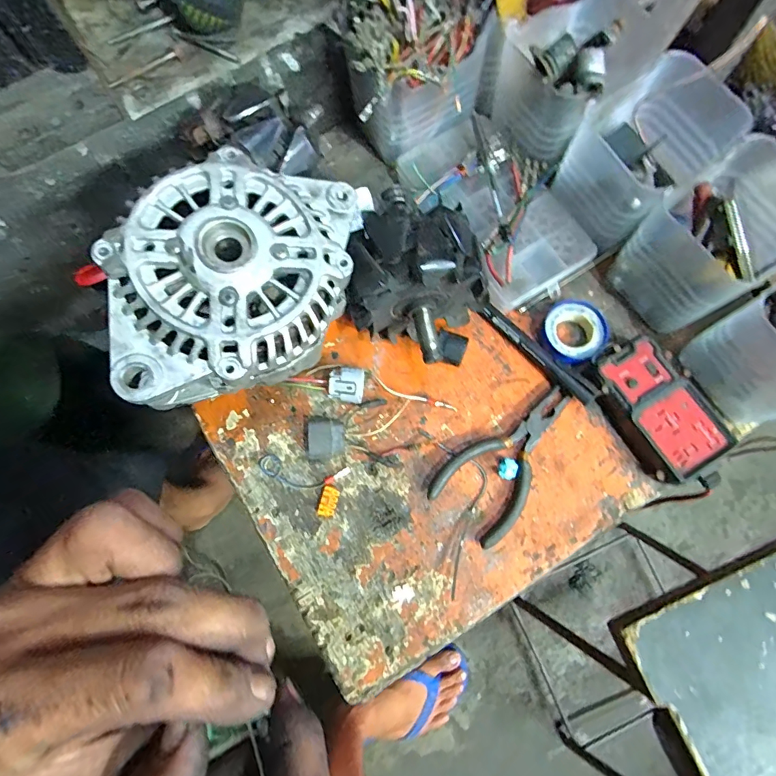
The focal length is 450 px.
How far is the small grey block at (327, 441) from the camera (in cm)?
35.5
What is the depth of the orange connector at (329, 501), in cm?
34.9
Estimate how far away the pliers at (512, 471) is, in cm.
34.9
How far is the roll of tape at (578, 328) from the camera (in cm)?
36.8
